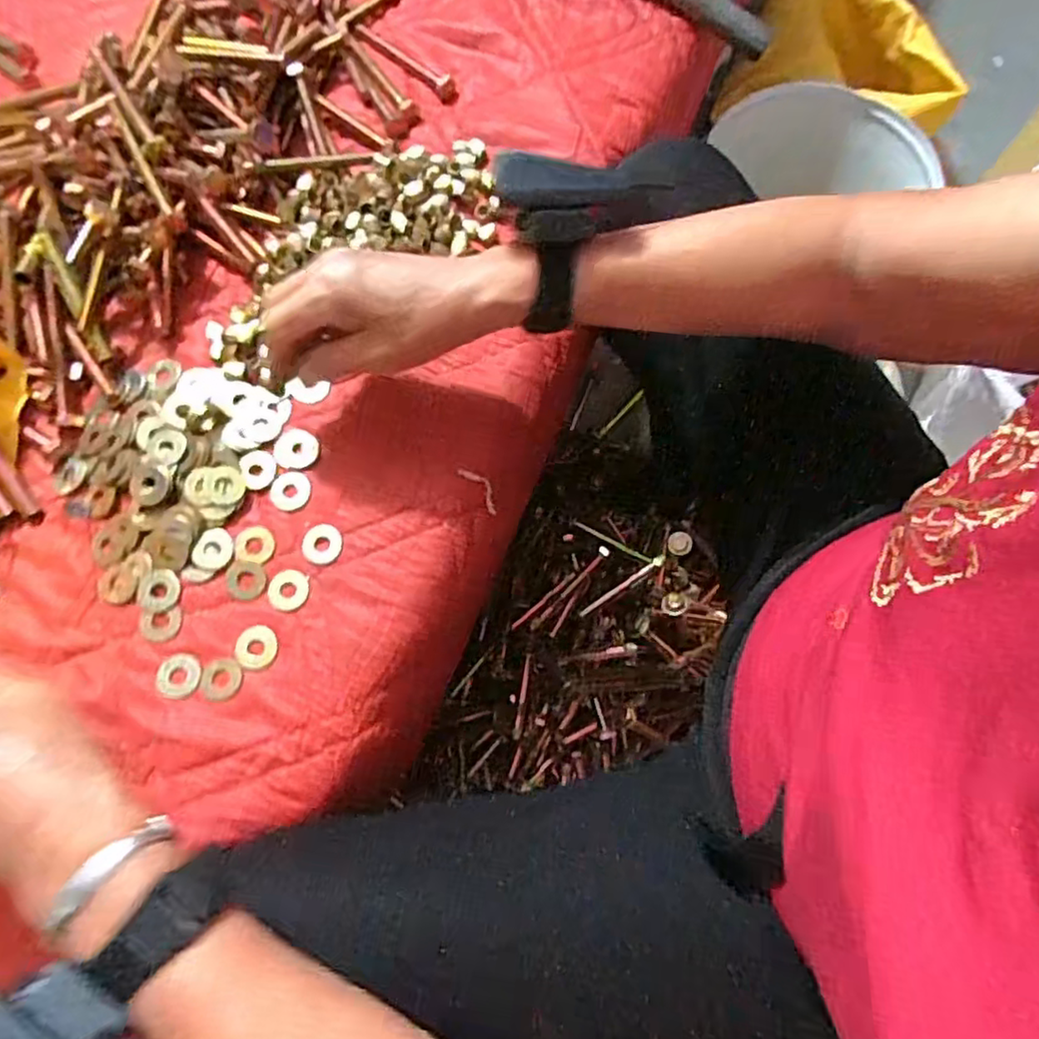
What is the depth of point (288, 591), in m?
0.40
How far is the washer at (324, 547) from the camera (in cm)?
40.9
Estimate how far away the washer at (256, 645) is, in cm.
39.4
